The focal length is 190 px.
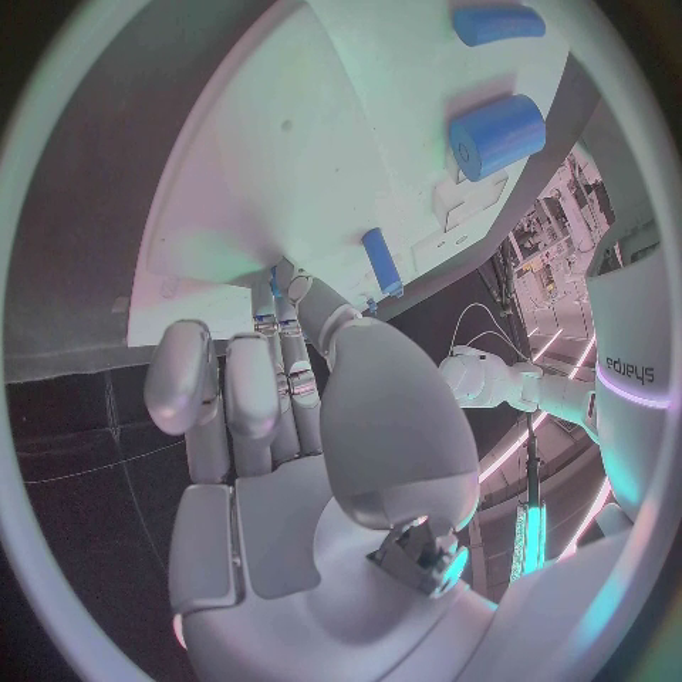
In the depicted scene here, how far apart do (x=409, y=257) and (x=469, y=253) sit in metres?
0.257

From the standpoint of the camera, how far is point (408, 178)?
10.7 centimetres

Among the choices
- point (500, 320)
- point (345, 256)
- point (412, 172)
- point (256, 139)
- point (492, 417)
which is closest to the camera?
point (256, 139)

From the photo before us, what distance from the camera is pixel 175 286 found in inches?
3.94

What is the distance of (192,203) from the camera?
0.206 ft

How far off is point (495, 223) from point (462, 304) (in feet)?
1.546

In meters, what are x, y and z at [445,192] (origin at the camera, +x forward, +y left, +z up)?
(0.122, -0.090, 0.096)

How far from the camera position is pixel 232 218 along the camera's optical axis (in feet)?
0.269

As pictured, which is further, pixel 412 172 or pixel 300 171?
pixel 412 172

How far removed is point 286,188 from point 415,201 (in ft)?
0.352

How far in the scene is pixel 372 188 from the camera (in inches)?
4.23

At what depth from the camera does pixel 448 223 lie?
0.145 metres

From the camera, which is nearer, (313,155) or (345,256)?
(313,155)

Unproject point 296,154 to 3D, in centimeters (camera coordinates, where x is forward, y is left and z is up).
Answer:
(6.8, 1.7, 6.5)

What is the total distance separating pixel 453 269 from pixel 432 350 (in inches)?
12.90

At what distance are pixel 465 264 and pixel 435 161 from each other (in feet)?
1.556

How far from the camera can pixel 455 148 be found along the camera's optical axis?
0.082m

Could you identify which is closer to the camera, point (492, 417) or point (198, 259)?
point (198, 259)

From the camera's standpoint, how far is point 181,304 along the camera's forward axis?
0.391 feet

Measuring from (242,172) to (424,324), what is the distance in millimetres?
761

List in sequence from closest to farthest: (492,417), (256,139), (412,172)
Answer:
(256,139)
(412,172)
(492,417)

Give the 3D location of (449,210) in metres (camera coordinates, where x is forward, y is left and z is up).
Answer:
(0.127, -0.095, 0.085)

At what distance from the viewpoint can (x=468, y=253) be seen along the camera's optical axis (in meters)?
0.359
